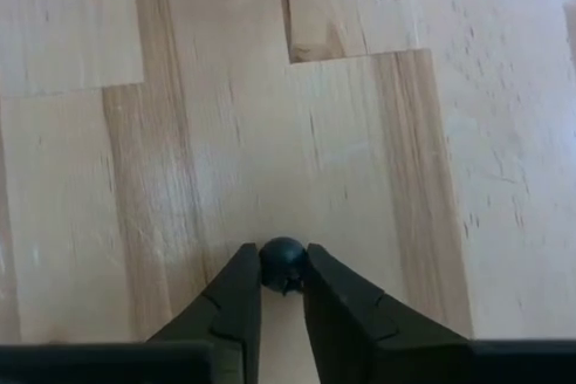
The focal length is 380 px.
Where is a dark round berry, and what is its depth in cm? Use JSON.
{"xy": [282, 256], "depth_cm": 10.6}
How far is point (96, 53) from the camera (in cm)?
11.4
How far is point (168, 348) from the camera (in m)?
0.036
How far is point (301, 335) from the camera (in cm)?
11.3
